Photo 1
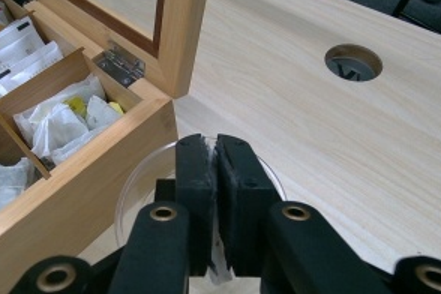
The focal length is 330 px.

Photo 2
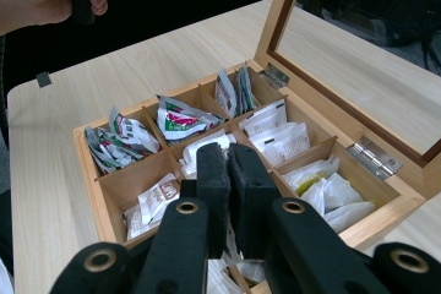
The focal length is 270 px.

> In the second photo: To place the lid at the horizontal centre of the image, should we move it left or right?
left
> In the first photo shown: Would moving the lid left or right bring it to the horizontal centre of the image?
right
